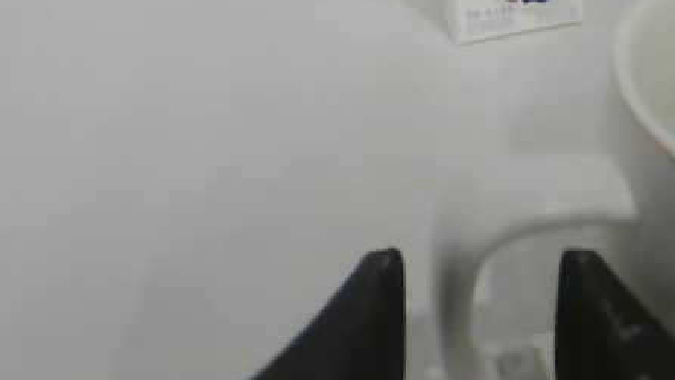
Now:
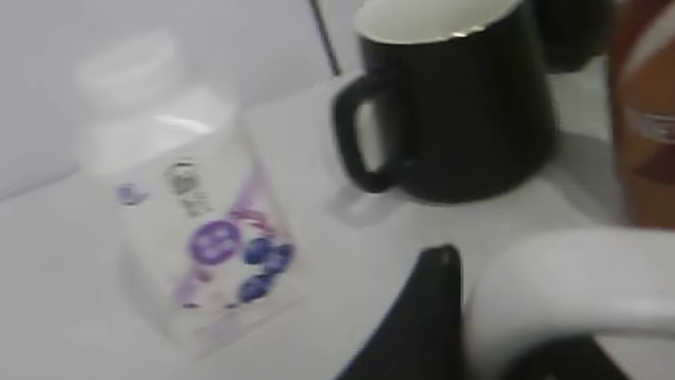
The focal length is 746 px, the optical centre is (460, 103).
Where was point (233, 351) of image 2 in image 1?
[498, 47]
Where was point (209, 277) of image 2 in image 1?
out of view
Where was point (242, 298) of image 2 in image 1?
out of view
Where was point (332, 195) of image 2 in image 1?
out of view
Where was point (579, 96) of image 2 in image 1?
out of view
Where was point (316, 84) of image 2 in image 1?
out of view
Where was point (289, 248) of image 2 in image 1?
out of view
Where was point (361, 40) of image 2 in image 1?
out of view
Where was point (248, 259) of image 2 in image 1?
out of view
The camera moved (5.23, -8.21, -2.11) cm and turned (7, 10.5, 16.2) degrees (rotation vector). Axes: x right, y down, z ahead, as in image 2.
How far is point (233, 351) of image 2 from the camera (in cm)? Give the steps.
Same point in image 1: (498, 47)
Lens distortion: small
Without the rotation = (498, 47) rotated by (-7, -10.5, -16.2) degrees = (358, 148)
Shift in y = 148 - 351 = -203 px
Pixels from centre = 148 - 103 = 45 px
Depth = (focal length * move down - pixels from centre * move ahead) / shift = (746 * (-8.21) - 45 * (-2.11)) / (-203) = (-6124.66 - (-94.95)) / (-203) = -6029.71 / (-203) = 29.7 cm
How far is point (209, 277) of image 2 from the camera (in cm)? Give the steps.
Same point in image 1: out of view, so can't triangulate
Depth ~ 28.9 cm
